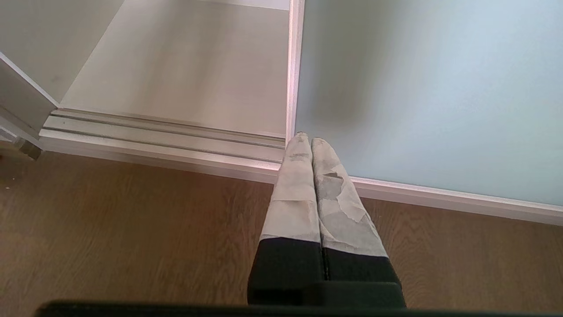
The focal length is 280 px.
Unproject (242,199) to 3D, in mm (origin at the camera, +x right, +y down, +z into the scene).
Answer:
(-95, 91, 644)

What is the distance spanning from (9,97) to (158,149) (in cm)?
29.5

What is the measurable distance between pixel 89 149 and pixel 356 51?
63.4cm

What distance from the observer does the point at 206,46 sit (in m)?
0.741

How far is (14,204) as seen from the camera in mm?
610

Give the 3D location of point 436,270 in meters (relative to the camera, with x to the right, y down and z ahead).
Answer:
(0.337, 0.243, 0.613)

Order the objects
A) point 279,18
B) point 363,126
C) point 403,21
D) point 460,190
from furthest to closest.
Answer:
point 279,18
point 460,190
point 363,126
point 403,21

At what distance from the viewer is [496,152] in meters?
0.440

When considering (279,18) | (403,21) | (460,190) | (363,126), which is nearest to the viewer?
(403,21)

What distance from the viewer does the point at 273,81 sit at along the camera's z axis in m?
0.700

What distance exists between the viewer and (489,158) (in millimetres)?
458

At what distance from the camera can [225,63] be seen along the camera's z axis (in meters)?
0.718

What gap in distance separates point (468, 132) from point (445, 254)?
354 millimetres

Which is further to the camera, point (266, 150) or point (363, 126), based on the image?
point (266, 150)

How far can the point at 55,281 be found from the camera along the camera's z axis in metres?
0.548

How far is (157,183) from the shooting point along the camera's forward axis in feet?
2.132

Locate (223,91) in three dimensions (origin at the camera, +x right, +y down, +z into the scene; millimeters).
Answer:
(-147, -165, 682)

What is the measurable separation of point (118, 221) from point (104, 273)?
0.105 m

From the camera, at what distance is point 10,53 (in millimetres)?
533

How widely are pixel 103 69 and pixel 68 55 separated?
7.2cm

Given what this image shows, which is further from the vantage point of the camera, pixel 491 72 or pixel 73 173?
pixel 73 173

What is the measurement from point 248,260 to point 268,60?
0.488 m
